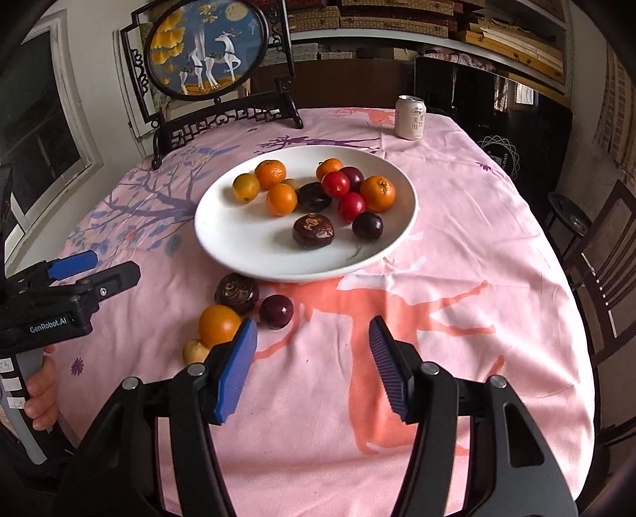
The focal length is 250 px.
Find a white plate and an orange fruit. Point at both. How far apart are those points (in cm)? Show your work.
White plate: at (254, 243), depth ~ 25.7 cm
Orange fruit: at (376, 189), depth ~ 24.9 cm
Gap across the image ~ 14.2 cm
Depth gap = 25.7 - 24.9 = 0.8 cm
Distance = sqrt(gap across the image**2 + depth gap**2) = sqrt(14.2**2 + 0.8**2) = 14.2 cm
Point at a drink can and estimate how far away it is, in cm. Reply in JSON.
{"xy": [409, 108], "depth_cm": 39.1}
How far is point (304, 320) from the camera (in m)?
0.199
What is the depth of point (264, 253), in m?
0.246
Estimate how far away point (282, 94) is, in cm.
50.9
